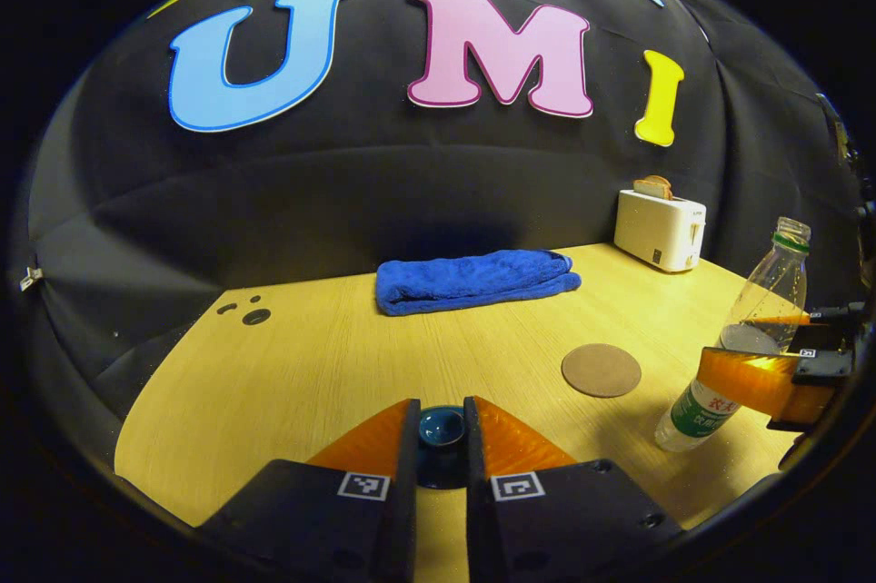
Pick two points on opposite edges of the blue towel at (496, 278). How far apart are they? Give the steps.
Physical size ≈ 32.7 cm
Edges: (376, 290), (569, 271)
Size in pixels = √((569 − 376)² + (290 − 271)²) = 194 px
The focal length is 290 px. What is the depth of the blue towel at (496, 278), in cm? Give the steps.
Distance from the camera = focal length × physical size / size in pixels = 290 × 32.7 / 194 = 48.9 cm
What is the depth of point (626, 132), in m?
0.450
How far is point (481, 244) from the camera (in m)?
0.565
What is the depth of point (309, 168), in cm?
40.5
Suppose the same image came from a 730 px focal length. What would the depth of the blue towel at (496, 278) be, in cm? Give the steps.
Distance from the camera = focal length × physical size / size in pixels = 730 × 32.7 / 194 = 123.0 cm
